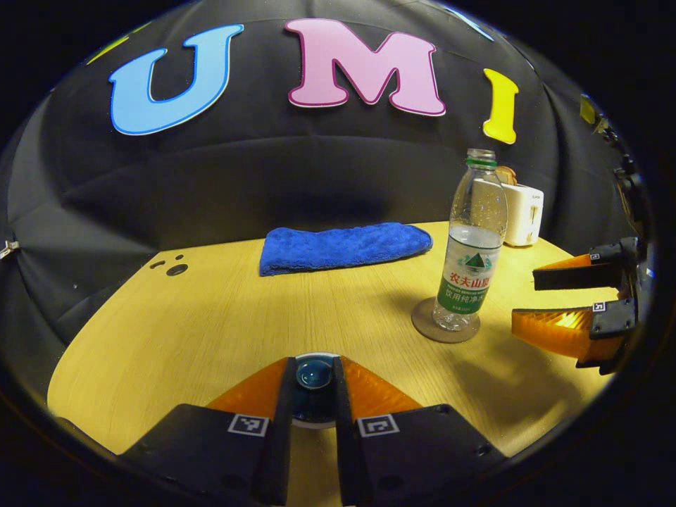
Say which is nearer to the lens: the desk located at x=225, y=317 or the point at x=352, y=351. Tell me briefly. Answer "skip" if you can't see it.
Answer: The point at x=352, y=351, it seems.
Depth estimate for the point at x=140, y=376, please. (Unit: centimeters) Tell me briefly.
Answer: That's 15.0 cm.
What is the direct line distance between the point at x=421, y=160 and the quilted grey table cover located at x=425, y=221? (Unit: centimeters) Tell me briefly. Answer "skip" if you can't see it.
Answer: skip
